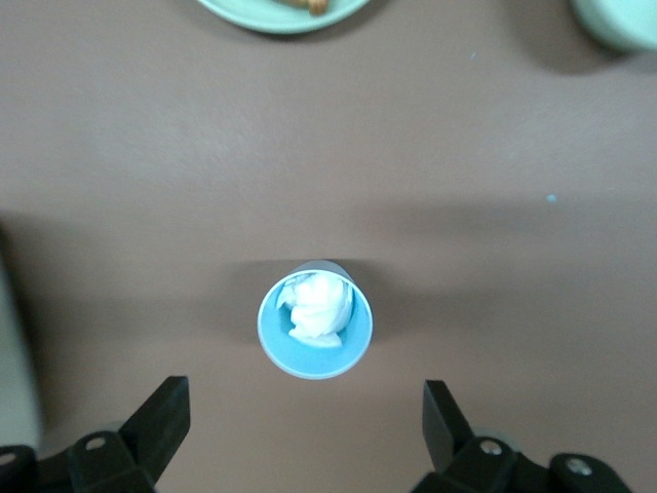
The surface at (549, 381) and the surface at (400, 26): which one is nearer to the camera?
the surface at (400, 26)
